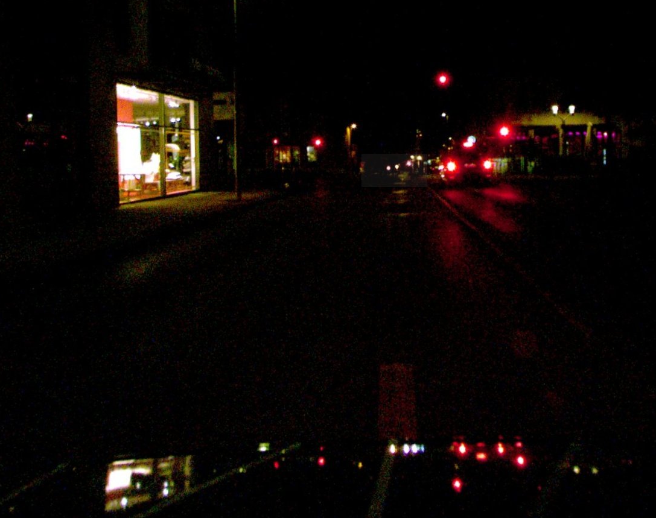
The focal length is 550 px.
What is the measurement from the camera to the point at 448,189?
76.9 feet

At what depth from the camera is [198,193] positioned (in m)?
22.0

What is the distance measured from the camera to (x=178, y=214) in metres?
15.2

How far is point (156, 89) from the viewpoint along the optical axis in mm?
18063

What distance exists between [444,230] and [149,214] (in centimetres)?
804

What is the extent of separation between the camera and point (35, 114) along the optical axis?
1490cm

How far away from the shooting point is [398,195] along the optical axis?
2093 cm

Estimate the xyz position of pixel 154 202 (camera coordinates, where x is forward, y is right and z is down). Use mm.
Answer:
(18407, -5361, -1907)

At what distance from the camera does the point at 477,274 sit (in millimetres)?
7304

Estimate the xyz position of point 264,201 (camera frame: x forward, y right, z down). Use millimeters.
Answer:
(18919, -1999, -1999)

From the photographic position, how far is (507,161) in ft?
127

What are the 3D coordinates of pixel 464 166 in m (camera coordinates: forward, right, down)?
(22.75, 6.04, -3.95)

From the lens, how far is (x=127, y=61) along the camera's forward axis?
53.4ft
